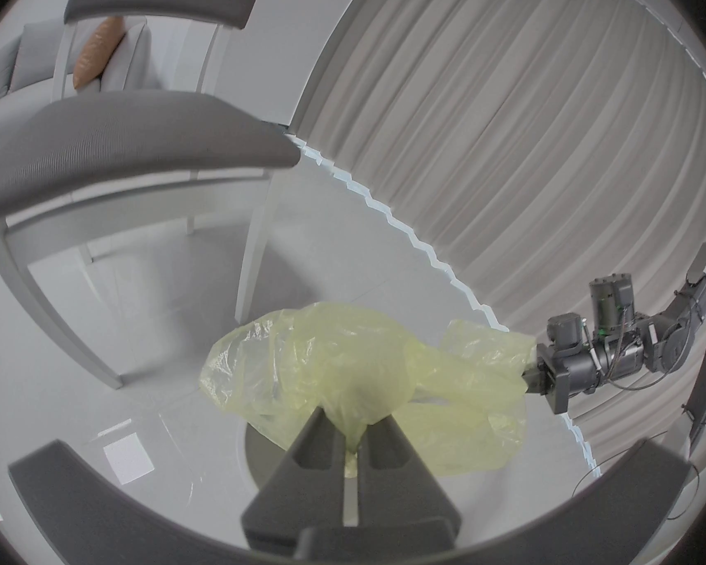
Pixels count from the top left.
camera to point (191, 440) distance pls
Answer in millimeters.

Looks like 291 millimeters.

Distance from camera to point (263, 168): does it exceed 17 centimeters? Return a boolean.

true

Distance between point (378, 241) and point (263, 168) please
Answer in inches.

approx 38.2 inches

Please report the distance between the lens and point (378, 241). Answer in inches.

Roughly 45.3 inches.

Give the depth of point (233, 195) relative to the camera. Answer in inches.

I'd estimate 9.1 inches.

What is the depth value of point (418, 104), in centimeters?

It's roughly 112.3 centimeters from the lens.

